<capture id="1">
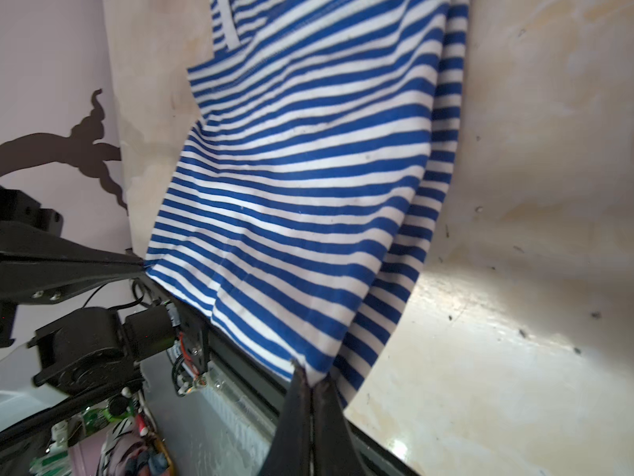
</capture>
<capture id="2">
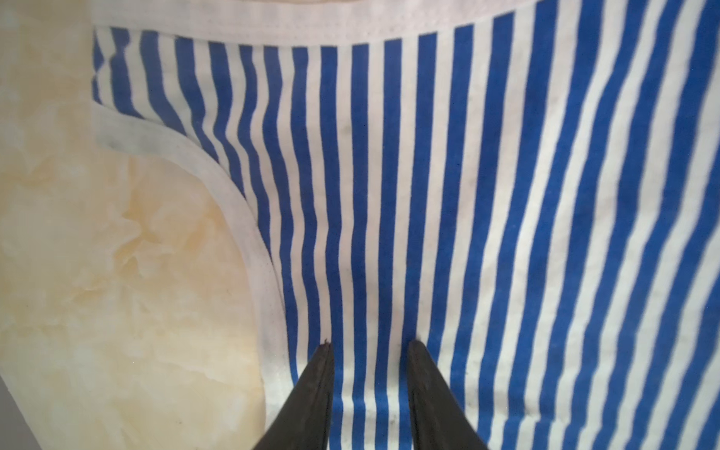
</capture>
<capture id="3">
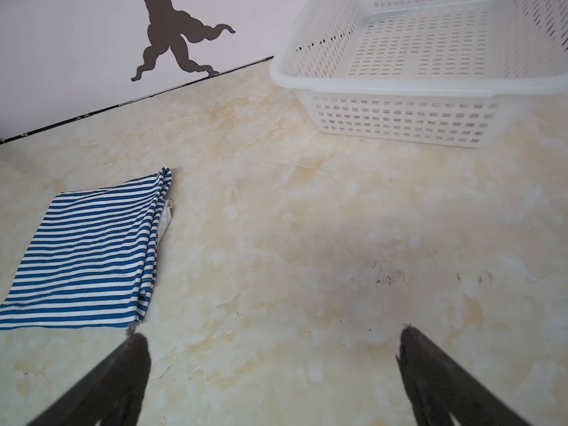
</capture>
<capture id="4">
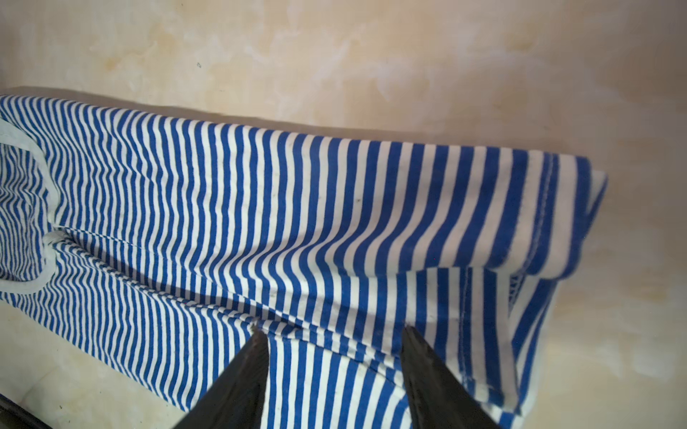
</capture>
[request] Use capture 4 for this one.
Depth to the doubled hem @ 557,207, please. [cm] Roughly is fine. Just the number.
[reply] 9
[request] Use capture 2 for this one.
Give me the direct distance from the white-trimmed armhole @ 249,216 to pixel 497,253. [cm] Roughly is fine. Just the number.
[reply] 9
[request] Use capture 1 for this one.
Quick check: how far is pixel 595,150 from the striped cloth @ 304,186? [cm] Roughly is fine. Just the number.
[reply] 12
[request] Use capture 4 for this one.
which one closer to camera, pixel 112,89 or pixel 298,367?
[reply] pixel 298,367
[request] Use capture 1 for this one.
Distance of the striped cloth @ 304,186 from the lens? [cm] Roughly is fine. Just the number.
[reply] 16
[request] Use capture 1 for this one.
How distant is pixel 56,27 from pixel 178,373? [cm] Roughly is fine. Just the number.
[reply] 63
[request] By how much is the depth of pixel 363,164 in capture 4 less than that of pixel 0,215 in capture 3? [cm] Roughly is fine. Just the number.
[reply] 36
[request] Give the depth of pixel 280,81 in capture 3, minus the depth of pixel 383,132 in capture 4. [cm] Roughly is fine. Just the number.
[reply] 15
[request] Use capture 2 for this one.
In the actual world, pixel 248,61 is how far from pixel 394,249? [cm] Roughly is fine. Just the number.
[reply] 8
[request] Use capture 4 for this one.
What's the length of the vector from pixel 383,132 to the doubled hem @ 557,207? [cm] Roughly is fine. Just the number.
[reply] 7
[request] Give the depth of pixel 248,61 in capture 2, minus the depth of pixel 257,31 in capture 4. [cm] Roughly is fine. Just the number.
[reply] -4
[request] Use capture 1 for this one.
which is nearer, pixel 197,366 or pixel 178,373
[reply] pixel 197,366
